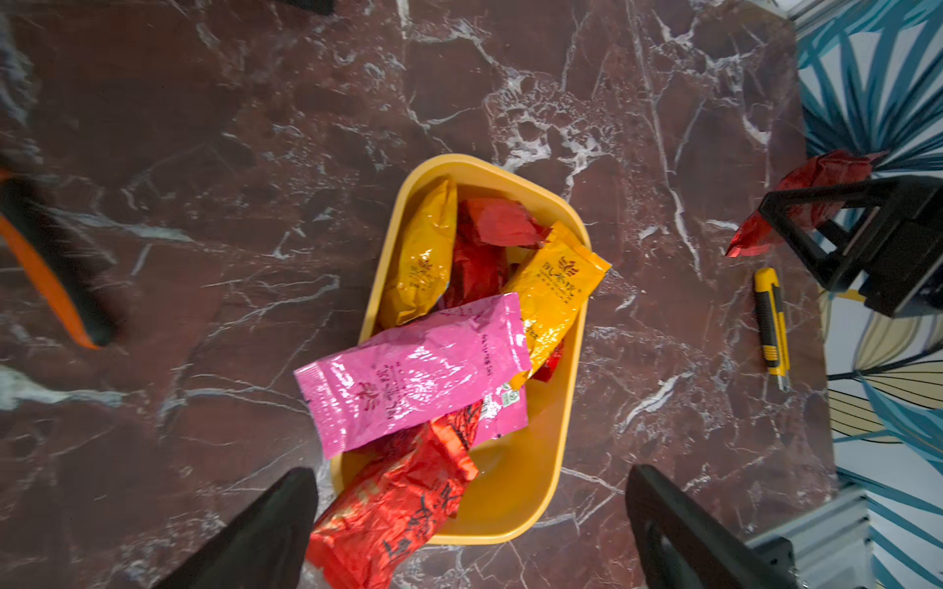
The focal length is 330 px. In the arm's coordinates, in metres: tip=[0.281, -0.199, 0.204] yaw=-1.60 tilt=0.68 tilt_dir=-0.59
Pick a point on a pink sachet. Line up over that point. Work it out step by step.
Pink sachet: pixel (427, 366)
Where the gripper would land: (399, 405)
Error right in the image ≈ 0.014 m
Error up in the image ≈ 0.020 m
Image right, in the arm's axes = (cos(yaw), sin(yaw)) = (cos(-1.60), sin(-1.60)) = (-0.029, -1.000)
Image up, in the arm's axes = (-sin(yaw), cos(yaw)) = (1.000, -0.029)
Move = error right × image right + error up × image up = 0.014 × (-0.029, -1.000) + 0.020 × (1.000, -0.029) = (0.020, -0.015) m
Goal = tip + move = (0.281, -0.199) + (0.020, -0.015) = (0.301, -0.214) m
Distance to move = √(0.020² + (-0.015)²) = 0.025 m
Already lined up (within 0.02 m)? 0.025 ≥ 0.02, so no
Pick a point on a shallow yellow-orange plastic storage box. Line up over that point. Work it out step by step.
Shallow yellow-orange plastic storage box: pixel (509, 495)
Where the gripper would land: (399, 405)
Error right in the image ≈ 0.097 m
Error up in the image ≈ -0.083 m
Image right, in the arm's axes = (cos(yaw), sin(yaw)) = (cos(-1.60), sin(-1.60)) = (-0.029, -1.000)
Image up, in the arm's axes = (-sin(yaw), cos(yaw)) = (1.000, -0.029)
Move = error right × image right + error up × image up = 0.097 × (-0.029, -1.000) + (-0.083) × (1.000, -0.029) = (-0.086, -0.095) m
Goal = tip + move = (0.281, -0.199) + (-0.086, -0.095) = (0.195, -0.294) m
Distance to move = √((-0.086)² + (-0.095)²) = 0.128 m
Already lined up (within 0.02 m)? 0.128 ≥ 0.02, so no
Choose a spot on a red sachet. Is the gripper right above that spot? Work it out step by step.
Red sachet: pixel (833, 168)
Where the gripper would land: (399, 405)
Error right in the image ≈ 0.291 m
Error up in the image ≈ 0.148 m
Image right, in the arm's axes = (cos(yaw), sin(yaw)) = (cos(-1.60), sin(-1.60)) = (-0.029, -1.000)
Image up, in the arm's axes = (-sin(yaw), cos(yaw)) = (1.000, -0.029)
Move = error right × image right + error up × image up = 0.291 × (-0.029, -1.000) + 0.148 × (1.000, -0.029) = (0.140, -0.295) m
Goal = tip + move = (0.281, -0.199) + (0.140, -0.295) = (0.421, -0.494) m
Distance to move = √(0.140² + (-0.295)²) = 0.327 m
Lined up (within 0.02 m)? 0.327 ≥ 0.02, so no
